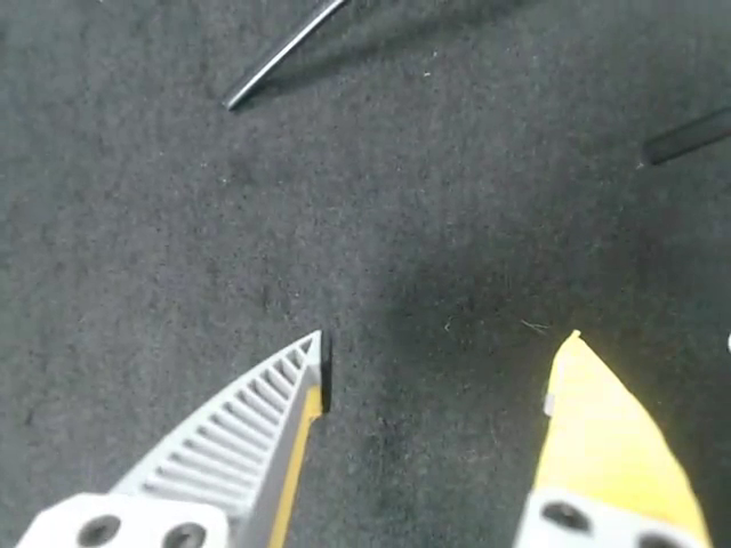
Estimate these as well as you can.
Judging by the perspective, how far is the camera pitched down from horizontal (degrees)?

88°

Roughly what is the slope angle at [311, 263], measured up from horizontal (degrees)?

0°

